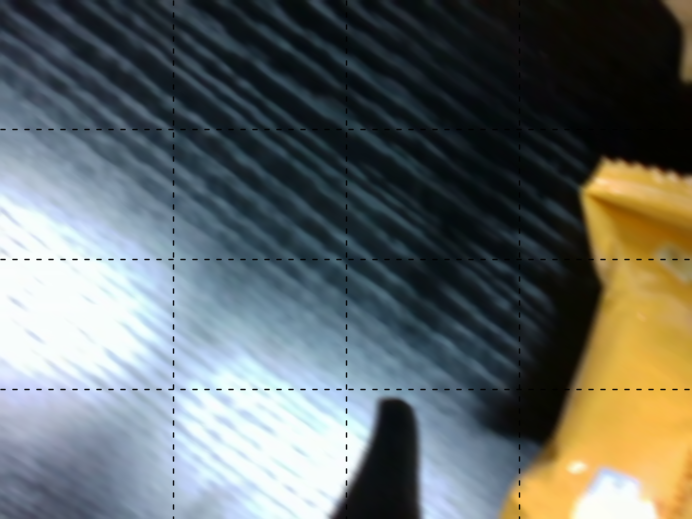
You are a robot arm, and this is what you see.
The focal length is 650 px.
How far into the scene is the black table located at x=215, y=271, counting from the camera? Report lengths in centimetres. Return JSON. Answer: {"value_cm": 15.4}
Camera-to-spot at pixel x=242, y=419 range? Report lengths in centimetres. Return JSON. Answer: {"value_cm": 16.3}
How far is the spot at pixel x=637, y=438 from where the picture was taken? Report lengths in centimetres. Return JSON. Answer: {"value_cm": 11.5}
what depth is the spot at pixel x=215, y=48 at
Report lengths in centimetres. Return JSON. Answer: {"value_cm": 14.2}
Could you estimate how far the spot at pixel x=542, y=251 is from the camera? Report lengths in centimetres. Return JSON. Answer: {"value_cm": 14.6}
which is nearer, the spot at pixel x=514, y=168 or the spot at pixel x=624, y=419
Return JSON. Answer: {"value": "spot at pixel x=624, y=419"}
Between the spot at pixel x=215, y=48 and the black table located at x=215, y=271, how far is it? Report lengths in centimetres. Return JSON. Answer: {"value_cm": 4.9}
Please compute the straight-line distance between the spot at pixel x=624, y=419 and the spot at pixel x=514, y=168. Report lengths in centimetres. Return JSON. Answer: {"value_cm": 5.6}
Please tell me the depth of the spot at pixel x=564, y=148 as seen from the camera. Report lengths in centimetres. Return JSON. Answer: {"value_cm": 14.0}
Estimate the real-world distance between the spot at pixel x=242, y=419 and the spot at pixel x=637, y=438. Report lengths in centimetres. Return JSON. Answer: {"value_cm": 9.1}
